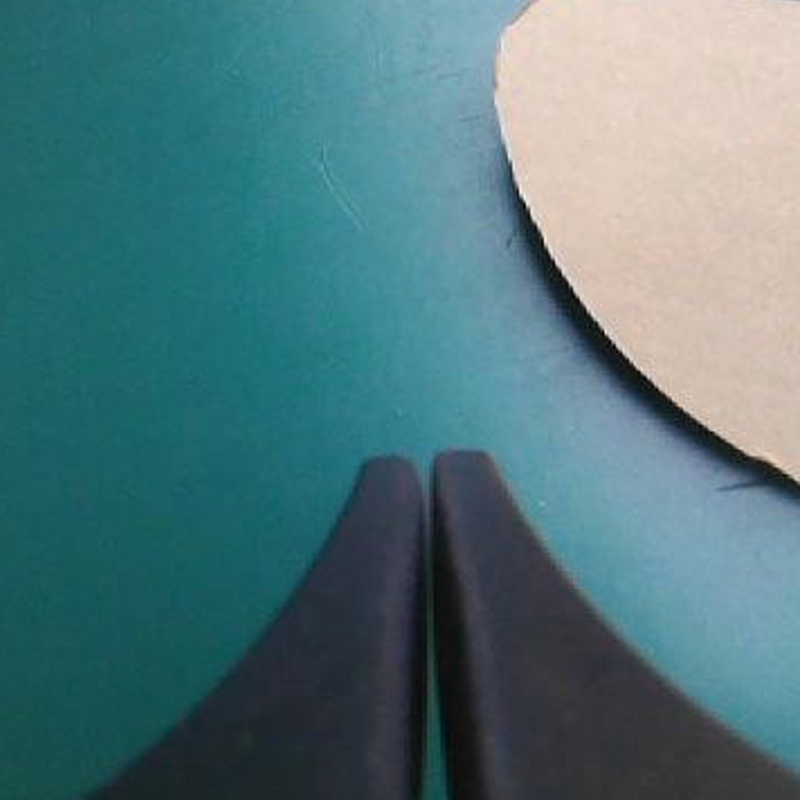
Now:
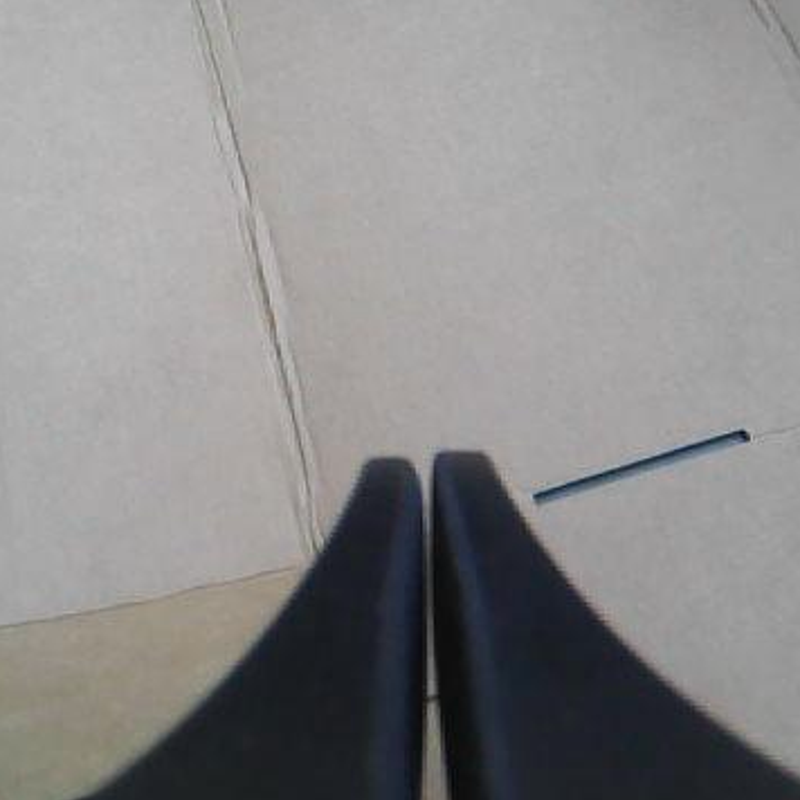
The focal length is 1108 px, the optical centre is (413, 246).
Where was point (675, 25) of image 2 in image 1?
out of view
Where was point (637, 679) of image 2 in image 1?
on the gripper
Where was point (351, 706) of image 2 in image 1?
on the gripper
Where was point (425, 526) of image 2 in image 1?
on the gripper
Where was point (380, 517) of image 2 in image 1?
on the gripper
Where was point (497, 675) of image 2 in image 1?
on the gripper
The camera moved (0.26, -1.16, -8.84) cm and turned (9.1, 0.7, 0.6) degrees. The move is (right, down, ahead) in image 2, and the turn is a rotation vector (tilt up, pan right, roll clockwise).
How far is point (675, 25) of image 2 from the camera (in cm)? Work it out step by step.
Match in image 1: out of view, so can't triangulate
Estimated depth ≈ 34.8 cm
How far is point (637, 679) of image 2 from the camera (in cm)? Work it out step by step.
Match in image 1: it moves with the camera, so can't triangulate
Estimated depth ≈ 7.5 cm
